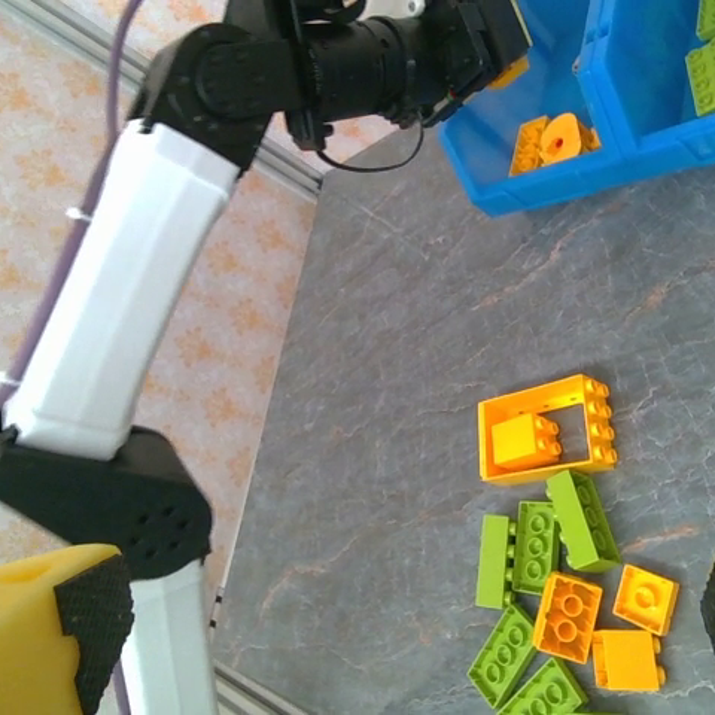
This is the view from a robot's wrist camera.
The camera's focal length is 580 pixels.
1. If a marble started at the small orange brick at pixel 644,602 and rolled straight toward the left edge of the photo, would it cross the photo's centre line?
yes
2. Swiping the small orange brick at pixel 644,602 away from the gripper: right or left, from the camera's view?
right
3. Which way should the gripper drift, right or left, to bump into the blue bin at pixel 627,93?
right
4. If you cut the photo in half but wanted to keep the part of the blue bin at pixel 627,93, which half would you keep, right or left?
right
